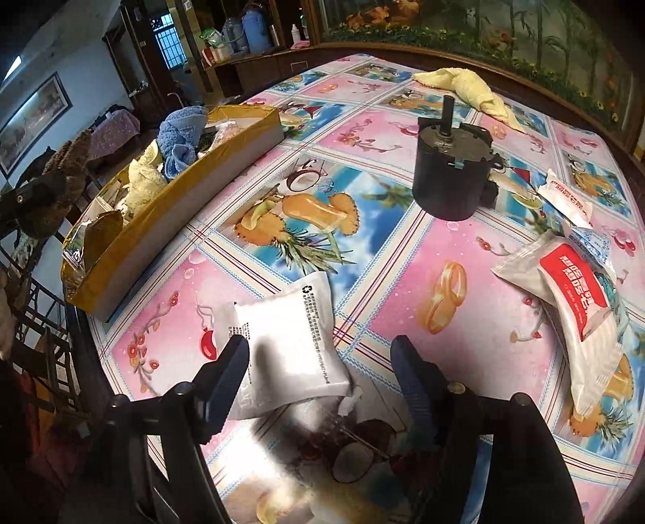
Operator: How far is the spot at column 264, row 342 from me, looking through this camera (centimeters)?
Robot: 14.0 centimeters
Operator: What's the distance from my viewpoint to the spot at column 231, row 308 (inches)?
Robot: 6.2 inches
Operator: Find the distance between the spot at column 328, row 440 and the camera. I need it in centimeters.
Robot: 10.8 centimeters
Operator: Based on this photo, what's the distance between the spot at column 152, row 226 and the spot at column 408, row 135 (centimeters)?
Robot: 27.8 centimeters
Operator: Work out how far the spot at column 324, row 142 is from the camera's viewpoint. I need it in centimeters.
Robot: 24.9 centimeters
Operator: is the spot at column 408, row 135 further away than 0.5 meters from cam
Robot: No
